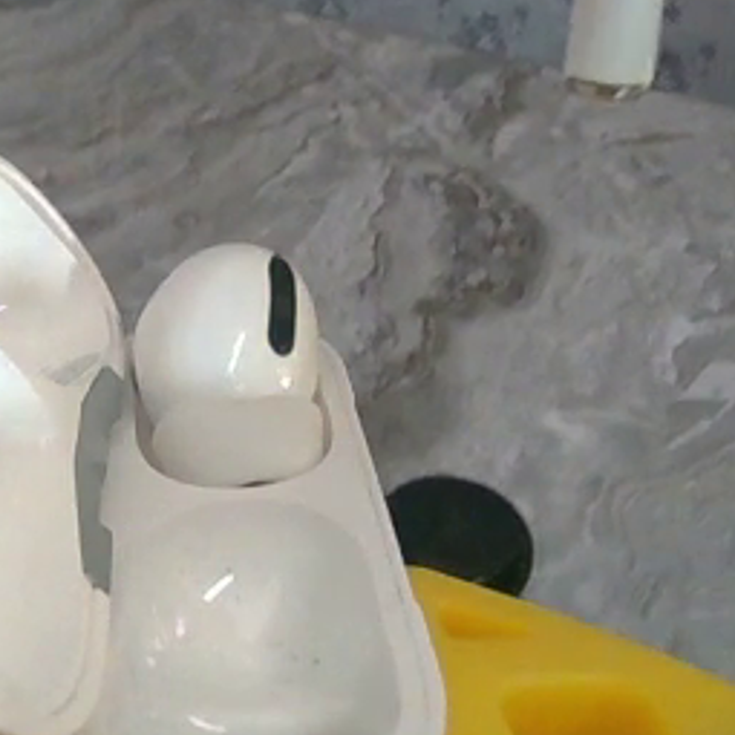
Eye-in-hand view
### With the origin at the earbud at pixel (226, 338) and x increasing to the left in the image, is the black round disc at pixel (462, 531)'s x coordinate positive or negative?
negative

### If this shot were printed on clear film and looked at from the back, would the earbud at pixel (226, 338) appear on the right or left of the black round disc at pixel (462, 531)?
right

